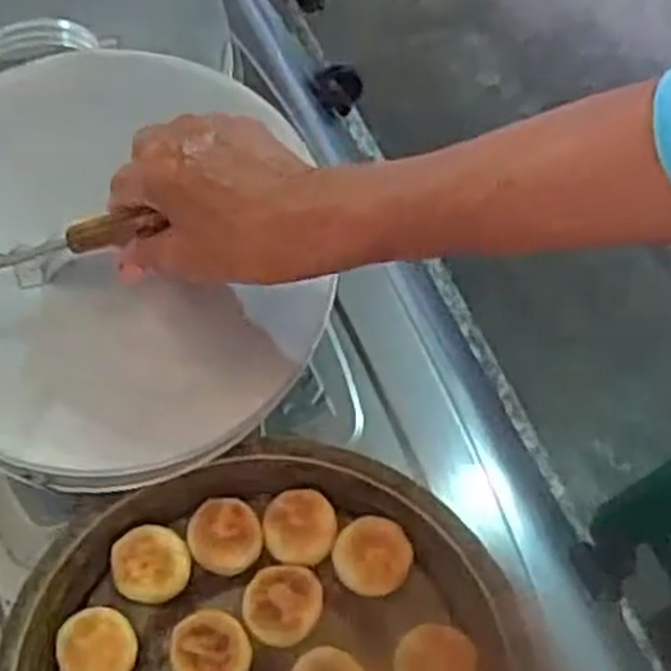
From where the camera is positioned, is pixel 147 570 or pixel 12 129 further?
pixel 12 129

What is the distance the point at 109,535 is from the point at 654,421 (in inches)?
37.19

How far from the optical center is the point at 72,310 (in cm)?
53.0

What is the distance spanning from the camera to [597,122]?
396 millimetres

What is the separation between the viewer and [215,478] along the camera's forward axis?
517mm

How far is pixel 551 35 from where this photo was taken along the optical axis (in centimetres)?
155.5

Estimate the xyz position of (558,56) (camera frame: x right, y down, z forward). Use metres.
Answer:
(0.337, -0.421, 1.511)

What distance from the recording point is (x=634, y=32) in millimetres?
1540

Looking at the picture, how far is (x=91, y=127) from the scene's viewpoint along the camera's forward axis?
55.1cm

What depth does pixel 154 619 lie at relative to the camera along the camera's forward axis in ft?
1.647

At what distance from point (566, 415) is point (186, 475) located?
2.855 ft

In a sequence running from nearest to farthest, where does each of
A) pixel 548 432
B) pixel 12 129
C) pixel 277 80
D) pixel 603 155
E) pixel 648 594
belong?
pixel 603 155
pixel 12 129
pixel 277 80
pixel 648 594
pixel 548 432

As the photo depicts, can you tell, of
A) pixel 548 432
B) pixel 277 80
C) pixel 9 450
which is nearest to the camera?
pixel 9 450

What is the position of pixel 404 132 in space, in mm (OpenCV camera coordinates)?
(97, -293, 1416)

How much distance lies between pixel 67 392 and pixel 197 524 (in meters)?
0.102

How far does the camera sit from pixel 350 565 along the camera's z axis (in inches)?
19.43

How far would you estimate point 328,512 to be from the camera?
513 mm

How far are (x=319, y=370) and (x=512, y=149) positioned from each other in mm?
233

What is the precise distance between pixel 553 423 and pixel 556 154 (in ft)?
3.070

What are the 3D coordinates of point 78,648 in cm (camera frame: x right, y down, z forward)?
(-13.3, 16.2, 47.5)

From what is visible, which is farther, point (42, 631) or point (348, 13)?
point (348, 13)

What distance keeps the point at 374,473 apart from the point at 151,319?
0.150 m
